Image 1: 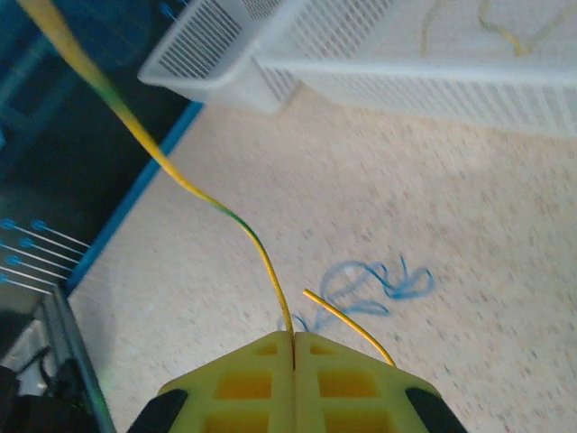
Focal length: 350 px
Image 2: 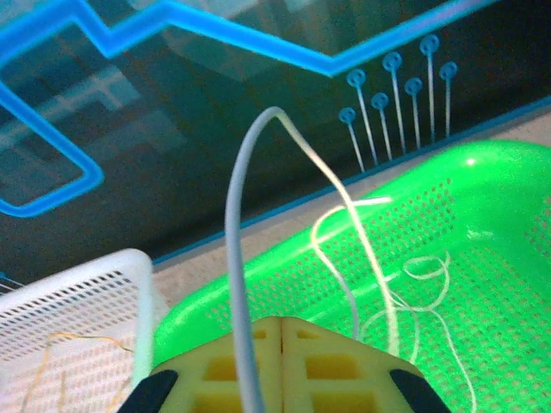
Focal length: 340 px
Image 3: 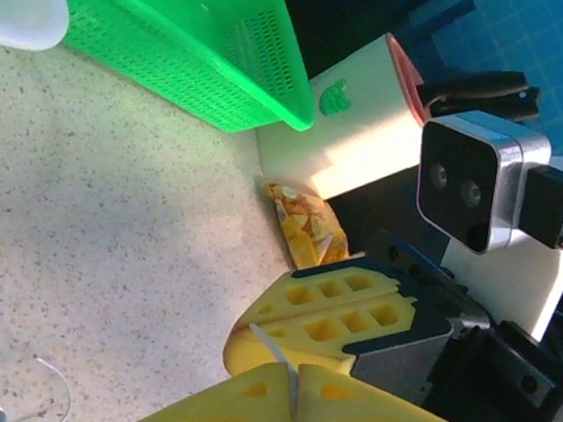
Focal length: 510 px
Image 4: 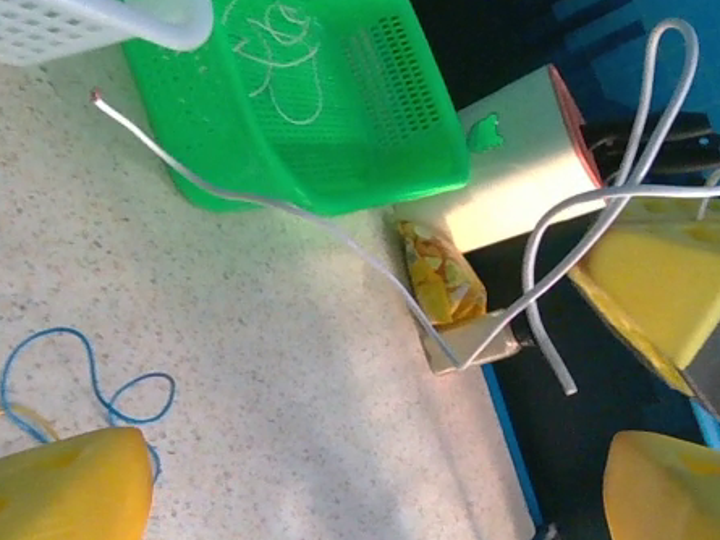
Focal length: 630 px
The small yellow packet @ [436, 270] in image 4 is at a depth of 0.623m.
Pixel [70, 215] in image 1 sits 0.641m from the camera.
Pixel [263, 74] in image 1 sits 0.427m from the camera.
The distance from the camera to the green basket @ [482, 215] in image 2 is 0.305m.
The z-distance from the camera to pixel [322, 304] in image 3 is 0.175m.
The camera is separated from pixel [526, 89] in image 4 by 0.622m.
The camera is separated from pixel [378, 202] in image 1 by 0.327m.
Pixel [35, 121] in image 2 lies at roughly 0.303m from the camera.
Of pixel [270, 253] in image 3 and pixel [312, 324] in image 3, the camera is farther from pixel [270, 253] in image 3.
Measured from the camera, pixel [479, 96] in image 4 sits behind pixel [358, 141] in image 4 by 0.157m.
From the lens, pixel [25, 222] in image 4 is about 0.312m away.
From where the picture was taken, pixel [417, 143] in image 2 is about 0.418m away.
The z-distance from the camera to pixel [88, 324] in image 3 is 0.354m.
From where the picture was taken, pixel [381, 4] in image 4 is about 0.643m away.
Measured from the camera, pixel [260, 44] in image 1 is 0.388m away.
